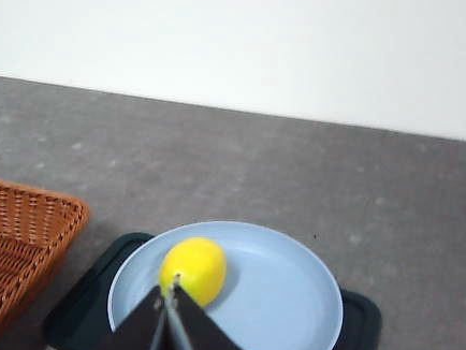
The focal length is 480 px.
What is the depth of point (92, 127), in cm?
77.7
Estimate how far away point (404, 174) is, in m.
0.61
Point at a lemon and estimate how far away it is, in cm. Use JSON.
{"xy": [194, 262], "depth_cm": 41.7}
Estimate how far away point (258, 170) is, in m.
0.64
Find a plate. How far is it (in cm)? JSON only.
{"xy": [278, 303], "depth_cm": 43.5}
